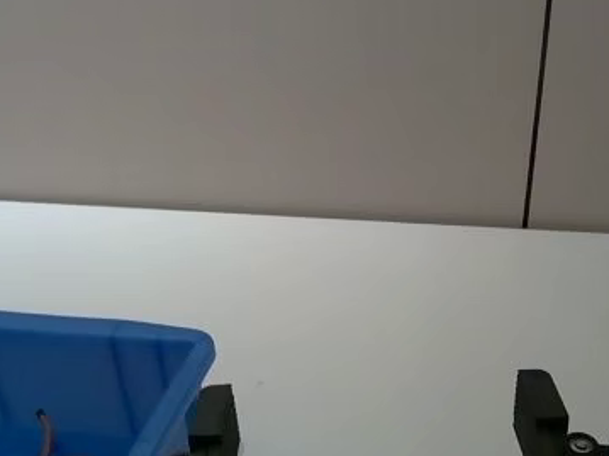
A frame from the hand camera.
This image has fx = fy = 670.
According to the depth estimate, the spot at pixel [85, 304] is 48.7 cm from the camera.
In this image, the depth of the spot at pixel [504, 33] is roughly 48.4 cm.
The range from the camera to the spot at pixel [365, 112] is 53.8 cm.
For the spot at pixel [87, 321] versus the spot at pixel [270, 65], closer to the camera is the spot at pixel [87, 321].
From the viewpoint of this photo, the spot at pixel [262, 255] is 52.8 cm away.
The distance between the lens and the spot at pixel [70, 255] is 54.7 cm.
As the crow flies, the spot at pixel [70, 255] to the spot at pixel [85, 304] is 7.5 cm.
